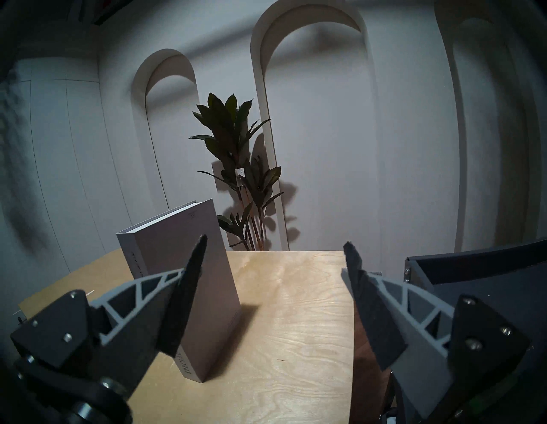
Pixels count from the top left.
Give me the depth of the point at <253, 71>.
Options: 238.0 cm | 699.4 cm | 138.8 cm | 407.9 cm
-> 138.8 cm
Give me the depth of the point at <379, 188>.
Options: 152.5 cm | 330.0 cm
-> 152.5 cm
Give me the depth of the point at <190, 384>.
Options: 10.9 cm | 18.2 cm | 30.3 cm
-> 30.3 cm
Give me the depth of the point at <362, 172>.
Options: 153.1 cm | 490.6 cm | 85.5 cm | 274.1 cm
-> 153.1 cm
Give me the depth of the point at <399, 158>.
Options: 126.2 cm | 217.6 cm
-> 126.2 cm
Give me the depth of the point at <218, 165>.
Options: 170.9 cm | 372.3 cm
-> 170.9 cm
